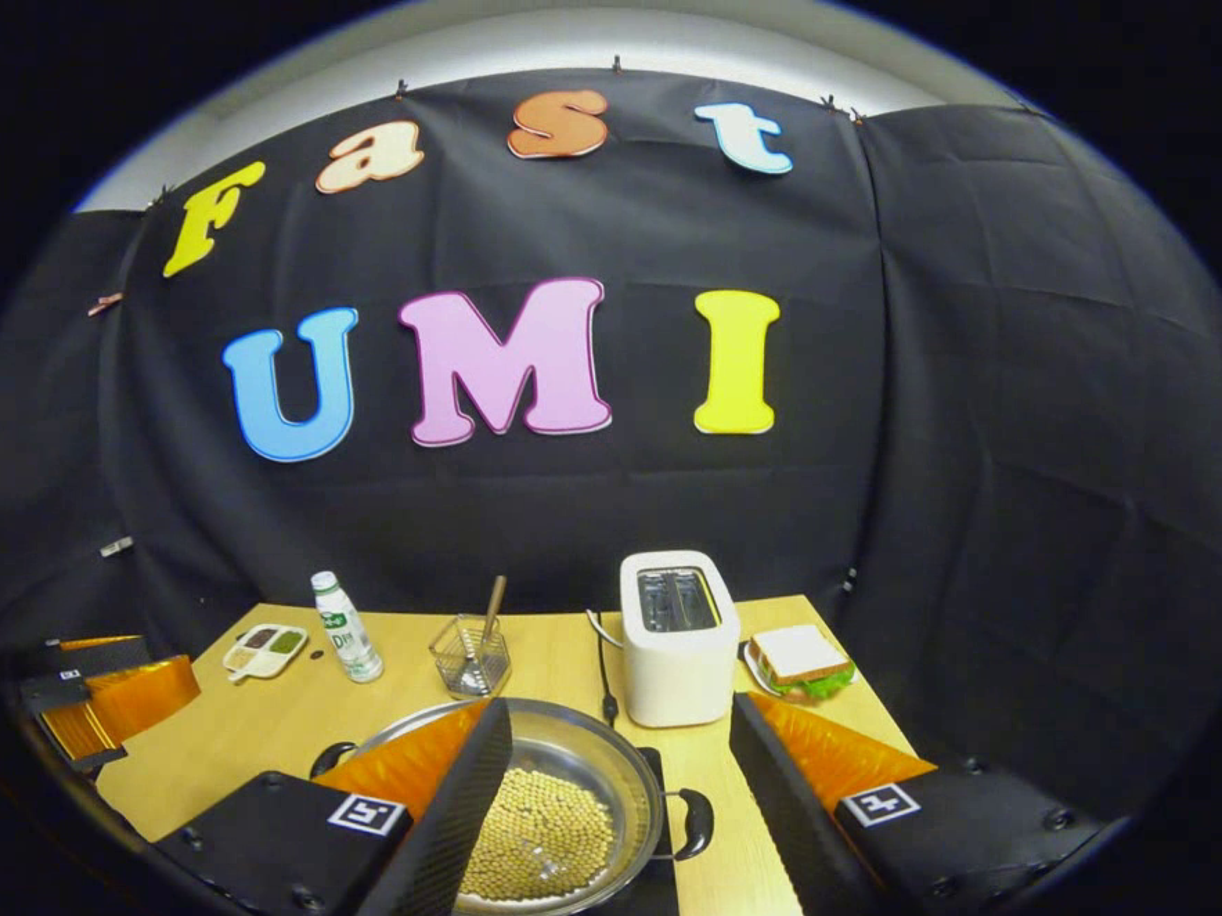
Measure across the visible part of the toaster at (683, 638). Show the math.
True size ≈ 12.4 cm
Opposite edges: (620, 640), (739, 638)
Apparent size = √((739 − 620)² + (640 − 638)²) = 119 px
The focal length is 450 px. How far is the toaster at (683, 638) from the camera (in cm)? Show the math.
Distance from the camera = focal length × true size / apparent size = 450 × 12.4 / 119 = 46.9 cm
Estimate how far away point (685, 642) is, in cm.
43.0
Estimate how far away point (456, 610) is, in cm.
92.7
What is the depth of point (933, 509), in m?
0.76
